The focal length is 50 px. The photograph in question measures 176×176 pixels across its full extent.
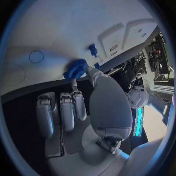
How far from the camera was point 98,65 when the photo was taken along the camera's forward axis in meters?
0.185

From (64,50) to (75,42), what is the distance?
0.021 m

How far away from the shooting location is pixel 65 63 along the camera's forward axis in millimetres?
105

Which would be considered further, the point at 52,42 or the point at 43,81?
the point at 43,81

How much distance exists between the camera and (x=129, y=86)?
1629 mm

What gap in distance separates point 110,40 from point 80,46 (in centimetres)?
6.5

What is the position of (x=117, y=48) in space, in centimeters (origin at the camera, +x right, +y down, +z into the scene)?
(9.7, -9.9, 11.8)

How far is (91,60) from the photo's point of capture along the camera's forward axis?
0.493ft

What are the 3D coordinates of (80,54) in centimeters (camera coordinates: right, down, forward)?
(-1.3, -6.0, 10.2)

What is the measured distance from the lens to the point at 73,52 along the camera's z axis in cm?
8.5

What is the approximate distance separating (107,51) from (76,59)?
0.090 meters

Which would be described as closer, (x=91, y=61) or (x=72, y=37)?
(x=72, y=37)

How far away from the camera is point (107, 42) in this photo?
0.267 ft

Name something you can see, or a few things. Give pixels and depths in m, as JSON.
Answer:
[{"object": "blue gear", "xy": [75, 69], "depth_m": 0.118}]

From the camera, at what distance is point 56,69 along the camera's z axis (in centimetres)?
10.4

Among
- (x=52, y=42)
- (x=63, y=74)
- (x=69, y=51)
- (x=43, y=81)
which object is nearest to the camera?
(x=52, y=42)

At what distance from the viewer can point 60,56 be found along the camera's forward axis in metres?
0.076

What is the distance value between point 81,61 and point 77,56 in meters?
0.016
